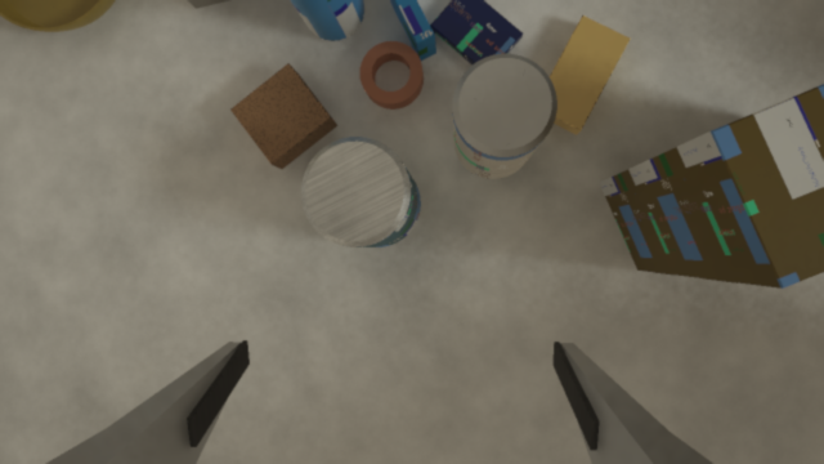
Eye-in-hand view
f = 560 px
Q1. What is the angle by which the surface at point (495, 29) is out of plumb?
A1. approximately 90°

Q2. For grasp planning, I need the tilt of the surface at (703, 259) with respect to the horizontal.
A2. approximately 90°

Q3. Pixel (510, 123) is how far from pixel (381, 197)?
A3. approximately 9.5 cm

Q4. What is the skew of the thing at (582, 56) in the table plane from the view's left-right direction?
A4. approximately 62°

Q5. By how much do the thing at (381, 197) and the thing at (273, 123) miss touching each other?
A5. approximately 3.8 cm

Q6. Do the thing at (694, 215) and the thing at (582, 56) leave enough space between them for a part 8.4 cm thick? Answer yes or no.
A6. no

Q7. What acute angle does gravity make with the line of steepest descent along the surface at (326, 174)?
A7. approximately 90°

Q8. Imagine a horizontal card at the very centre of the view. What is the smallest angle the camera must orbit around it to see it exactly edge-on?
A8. approximately 85°

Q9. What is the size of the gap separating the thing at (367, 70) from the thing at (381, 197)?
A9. approximately 4.5 cm

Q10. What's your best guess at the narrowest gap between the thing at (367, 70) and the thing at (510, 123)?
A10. approximately 4.1 cm

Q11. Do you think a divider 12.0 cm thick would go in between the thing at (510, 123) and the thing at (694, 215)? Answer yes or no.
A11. no

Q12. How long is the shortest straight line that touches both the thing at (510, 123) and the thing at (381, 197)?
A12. approximately 4.1 cm

